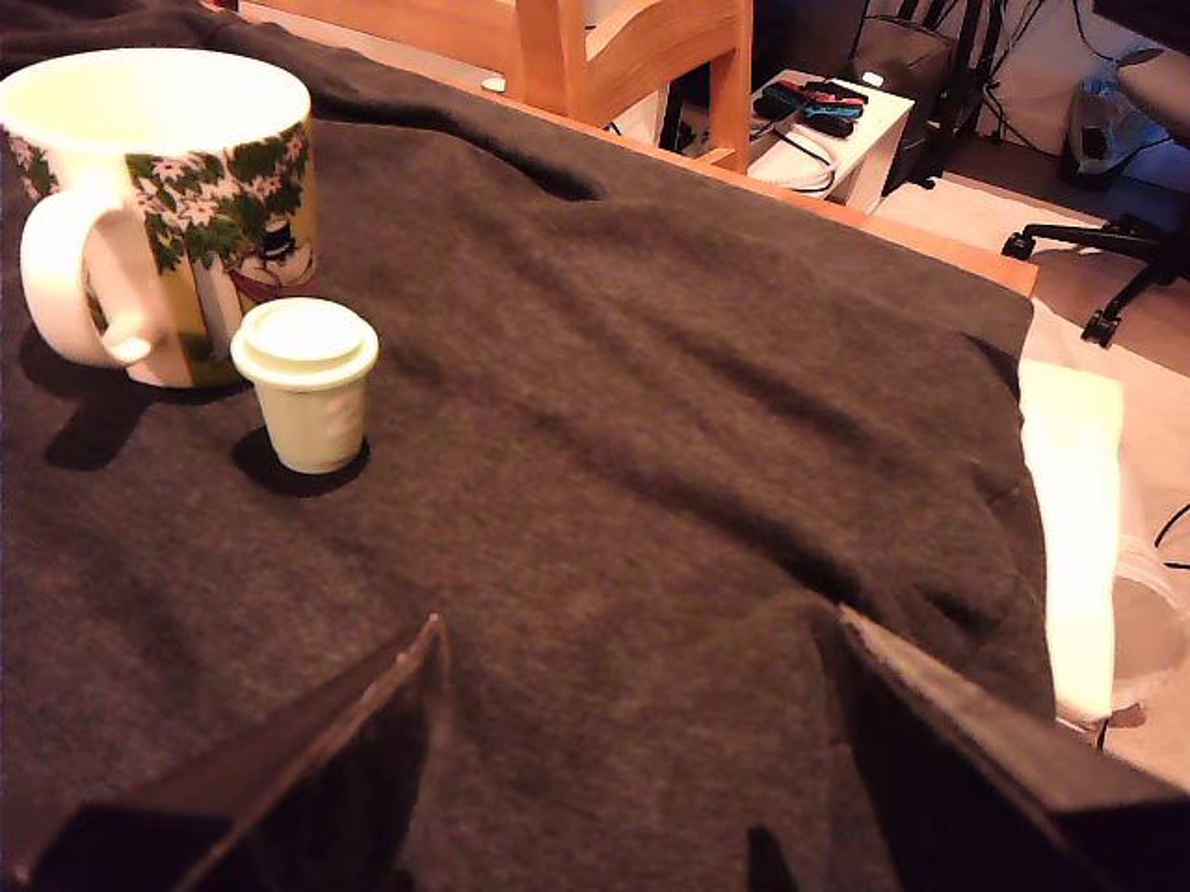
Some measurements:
Report the depth value at the mug.
Answer:
About 0.221 m
So how long's the cup near (307, 352)?
Answer:
About 0.048 m
What's the camera depth reading for the cup near (307, 352)?
Answer:
About 0.221 m
Checking: how far is the mug near (168, 166) from the cup near (307, 352)?
Answer:
About 0.060 m
